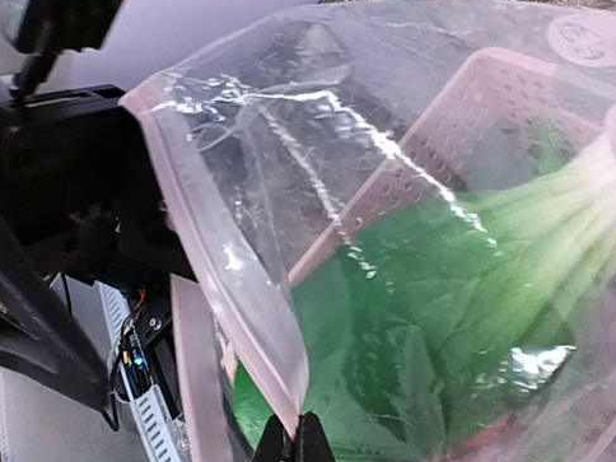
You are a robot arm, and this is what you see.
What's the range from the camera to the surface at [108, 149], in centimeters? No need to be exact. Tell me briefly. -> The surface at [108, 149] has a depth from the camera of 15 centimeters.
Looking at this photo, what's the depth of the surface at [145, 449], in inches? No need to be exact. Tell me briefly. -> The surface at [145, 449] has a depth from the camera of 15 inches.
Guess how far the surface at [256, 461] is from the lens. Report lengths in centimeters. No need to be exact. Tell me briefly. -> From the lens, the surface at [256, 461] is about 7 centimeters away.
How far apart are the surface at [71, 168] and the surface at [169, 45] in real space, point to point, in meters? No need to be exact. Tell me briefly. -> The distance separating the surface at [71, 168] and the surface at [169, 45] is roughly 0.50 meters.
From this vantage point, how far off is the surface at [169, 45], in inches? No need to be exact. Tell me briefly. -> Measured from the camera, the surface at [169, 45] is 22 inches away.
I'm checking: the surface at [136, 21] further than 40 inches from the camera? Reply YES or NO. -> NO
